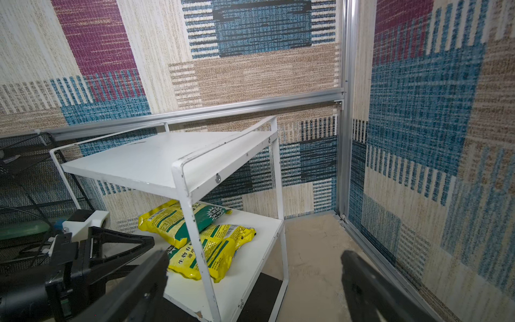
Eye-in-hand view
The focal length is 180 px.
[request] you're the gripper. is the bag at (163,220) less than 0.22 meters from your fingertips? Format: JSON
[reply] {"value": false}
